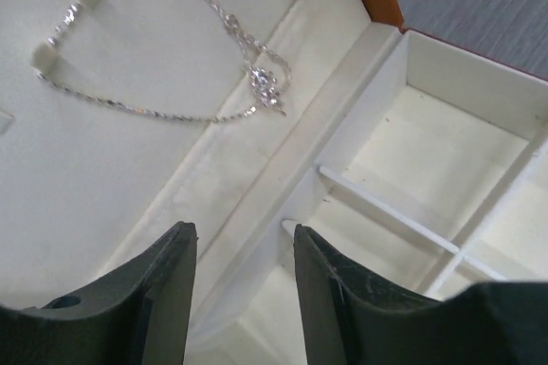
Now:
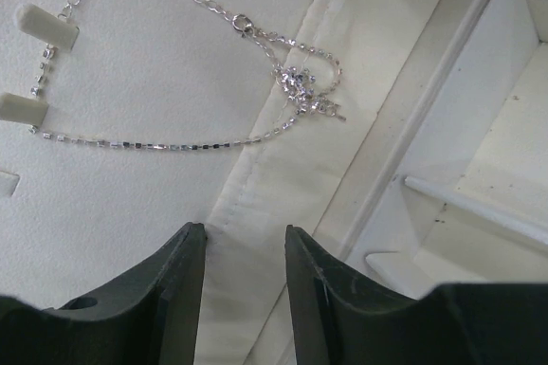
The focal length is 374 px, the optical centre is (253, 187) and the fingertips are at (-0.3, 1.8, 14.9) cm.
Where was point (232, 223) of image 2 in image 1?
[187, 186]
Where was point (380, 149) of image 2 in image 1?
[303, 141]
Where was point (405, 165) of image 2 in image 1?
[320, 157]
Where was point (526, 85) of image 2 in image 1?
[394, 112]
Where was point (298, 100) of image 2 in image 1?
[260, 94]
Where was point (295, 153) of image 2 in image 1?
[246, 135]
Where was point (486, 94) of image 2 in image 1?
[372, 113]
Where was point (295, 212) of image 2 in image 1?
[235, 182]
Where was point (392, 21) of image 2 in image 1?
[326, 47]
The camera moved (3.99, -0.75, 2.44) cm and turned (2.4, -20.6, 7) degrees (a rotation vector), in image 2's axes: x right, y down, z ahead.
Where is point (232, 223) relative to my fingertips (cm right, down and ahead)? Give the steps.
Match in image 1: (187, 186)
Lens distortion: small
With the camera's turn undone = (187, 186) rotated by (-2.4, 20.6, -7) degrees = (324, 202)
Parallax in x = 324 − 232 = 92 px
Pixels from centre = 324 − 253 = 71 px
Depth = (focal length × move right − pixels from centre × move ahead) ÷ parallax = (374 × 3.99 − 71 × 2.44) ÷ 92 = (1492.26 − 173.24) ÷ 92 = 1319.02 ÷ 92 = 14.3 cm
Right of the camera = (x − centre x) × depth ÷ focal length = (232 − 253) × 14.3 ÷ 374 = -0.8 cm
Down from the camera = (y − centre y) × depth ÷ focal length = (223 − 187) × 14.3 ÷ 374 = 1.4 cm
Offset = (right, down, depth) − fingertips = (-0.8, 1.4, 14.3) − (-0.3, 1.8, 14.9) = (-0.5, -0.4, -0.6) cm
Would the fingertips close on that exact spot? yes
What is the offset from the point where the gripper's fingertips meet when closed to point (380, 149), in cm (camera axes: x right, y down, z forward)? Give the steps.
Match in image 1: (303, 141)
Lens distortion: small
With the camera's turn undone = (303, 141) rotated by (-2.4, 20.6, -7) degrees = (447, 137)
Parallax in x = 447 − 380 = 67 px
Pixels from centre = 447 − 253 = 194 px
Depth = (focal length × move right − pixels from centre × move ahead) ÷ parallax = (374 × 3.99 − 194 × 2.44) ÷ 67 = (1492.26 − 473.36) ÷ 67 = 1018.9 ÷ 67 = 15.2 cm
Right of the camera = (x − centre x) × depth ÷ focal length = (380 − 253) × 15.2 ÷ 374 = 5.2 cm
Down from the camera = (y − centre y) × depth ÷ focal length = (149 − 187) × 15.2 ÷ 374 = -1.5 cm
Offset = (right, down, depth) − fingertips = (5.2, -1.5, 15.2) − (-0.3, 1.8, 14.9) = (5.5, -3.3, 0.3) cm
Would the fingertips close on that exact spot? no
